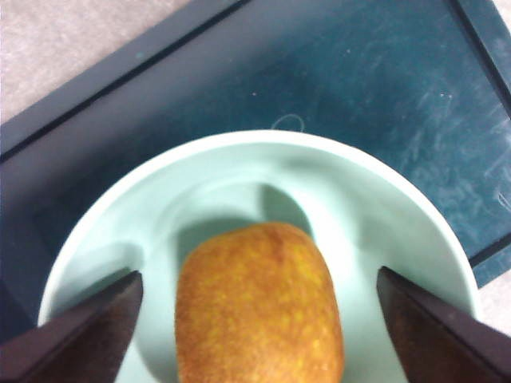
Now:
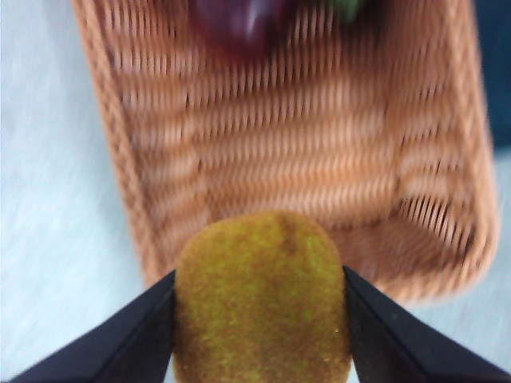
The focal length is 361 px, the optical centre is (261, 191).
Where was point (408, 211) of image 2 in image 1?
out of view
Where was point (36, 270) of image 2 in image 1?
out of view
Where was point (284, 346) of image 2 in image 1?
moved
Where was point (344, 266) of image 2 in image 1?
on the gripper
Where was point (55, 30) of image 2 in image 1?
out of view
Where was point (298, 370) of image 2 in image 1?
moved
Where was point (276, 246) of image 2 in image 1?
moved
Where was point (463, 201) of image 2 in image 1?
out of view
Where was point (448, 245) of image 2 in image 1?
out of view
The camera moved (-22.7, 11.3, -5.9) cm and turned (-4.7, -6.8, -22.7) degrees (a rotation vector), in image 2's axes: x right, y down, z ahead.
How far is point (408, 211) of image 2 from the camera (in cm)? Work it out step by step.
In image 1: out of view, so can't triangulate
Depth by eye ≈ 23.0 cm
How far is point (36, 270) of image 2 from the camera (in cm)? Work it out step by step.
In image 1: out of view, so can't triangulate
Depth by eye ≈ 29.4 cm
